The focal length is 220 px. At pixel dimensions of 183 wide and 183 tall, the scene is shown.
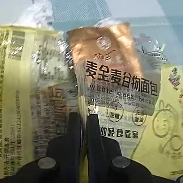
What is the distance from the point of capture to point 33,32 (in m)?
0.159

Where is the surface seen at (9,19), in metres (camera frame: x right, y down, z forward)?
(-0.086, -0.074, 0.205)

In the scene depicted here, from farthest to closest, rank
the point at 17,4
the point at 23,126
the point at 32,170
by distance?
1. the point at 17,4
2. the point at 23,126
3. the point at 32,170

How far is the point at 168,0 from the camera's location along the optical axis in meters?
0.267

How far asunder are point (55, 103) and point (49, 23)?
0.099m

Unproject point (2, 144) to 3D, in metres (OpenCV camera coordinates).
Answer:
(-0.057, 0.035, 0.129)

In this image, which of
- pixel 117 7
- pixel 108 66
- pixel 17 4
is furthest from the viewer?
pixel 117 7

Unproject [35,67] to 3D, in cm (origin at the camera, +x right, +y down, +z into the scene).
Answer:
(-4.1, -1.8, 15.7)

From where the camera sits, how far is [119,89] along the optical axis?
6.09 inches

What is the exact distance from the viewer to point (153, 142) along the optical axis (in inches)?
5.95

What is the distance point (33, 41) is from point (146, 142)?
0.113 m

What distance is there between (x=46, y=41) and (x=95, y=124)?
0.278ft

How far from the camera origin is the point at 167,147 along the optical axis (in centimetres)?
15.2

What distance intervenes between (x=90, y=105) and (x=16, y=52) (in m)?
0.066

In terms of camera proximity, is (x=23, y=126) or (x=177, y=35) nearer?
(x=23, y=126)

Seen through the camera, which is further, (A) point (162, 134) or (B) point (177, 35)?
(B) point (177, 35)

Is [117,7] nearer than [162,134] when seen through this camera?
No

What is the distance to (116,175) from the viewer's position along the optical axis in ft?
0.259

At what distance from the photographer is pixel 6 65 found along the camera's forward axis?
14.5 centimetres

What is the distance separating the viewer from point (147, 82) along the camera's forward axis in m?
0.165

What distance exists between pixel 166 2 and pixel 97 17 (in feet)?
0.357

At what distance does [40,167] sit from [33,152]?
61 mm

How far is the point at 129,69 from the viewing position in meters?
0.165
